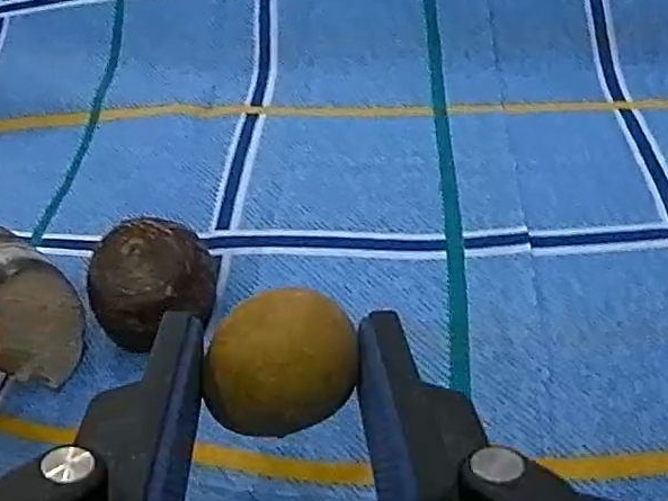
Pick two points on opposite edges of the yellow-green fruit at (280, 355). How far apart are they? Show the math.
Actual size: about 2.5 cm
Endpoints: (280, 289), (280, 435)
Size in the image = 435 - 289 = 146 px
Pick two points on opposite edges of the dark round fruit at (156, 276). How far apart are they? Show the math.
Actual size: about 3.9 cm
Endpoints: (91, 305), (209, 253)
Size in the image = sqrt((209 - 91)^2 + (305 - 253)^2) = 129 px
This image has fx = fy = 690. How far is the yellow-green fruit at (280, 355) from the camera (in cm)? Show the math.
Depth = focal length * actual size / size in the image = 690 * 2.5 / 146 = 11.8 cm
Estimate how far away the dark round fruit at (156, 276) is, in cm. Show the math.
Depth = focal length * actual size / size in the image = 690 * 3.9 / 129 = 20.9 cm
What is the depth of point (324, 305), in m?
0.115
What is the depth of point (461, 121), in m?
0.265
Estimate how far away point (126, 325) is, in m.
0.194
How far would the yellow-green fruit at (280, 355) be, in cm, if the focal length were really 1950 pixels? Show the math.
Depth = focal length * actual size / size in the image = 1950 * 2.5 / 146 = 33.4 cm
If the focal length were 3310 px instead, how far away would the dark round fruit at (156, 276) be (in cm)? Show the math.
Depth = focal length * actual size / size in the image = 3310 * 3.9 / 129 = 100.1 cm
